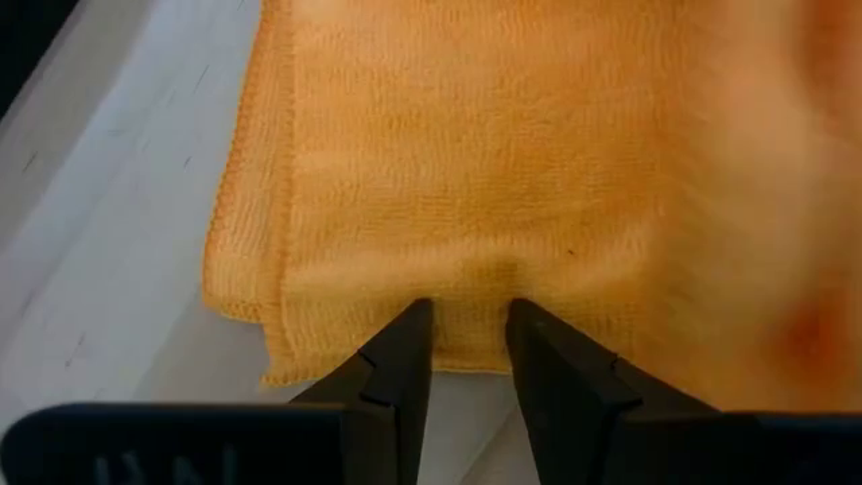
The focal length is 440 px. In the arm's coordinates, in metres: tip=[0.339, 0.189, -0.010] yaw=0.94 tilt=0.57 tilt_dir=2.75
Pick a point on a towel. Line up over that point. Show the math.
Towel: pixel (472, 136)
Spot straight below the gripper: (475, 322)
Offset right in the image ~ 0.001 m
Offset up in the image ~ 0.044 m
Image right, in the arm's axes = (cos(yaw), sin(yaw)) = (cos(0.94), sin(0.94)) = (0.590, 0.808)
Image up, in the arm's axes = (-sin(yaw), cos(yaw)) = (-0.808, 0.590)
Move = offset right * image right + offset up * image up = 0.001 * (0.590, 0.808) + 0.044 * (-0.808, 0.590) = (-0.035, 0.027) m
Goal = tip + move = (0.339, 0.189) + (-0.035, 0.027) = (0.304, 0.216) m
Length of the move = sqrt((-0.035)**2 + 0.027**2) = 0.044 m
Lined up to begin with (within 0.02 m)? 0.044 >= 0.02, so no
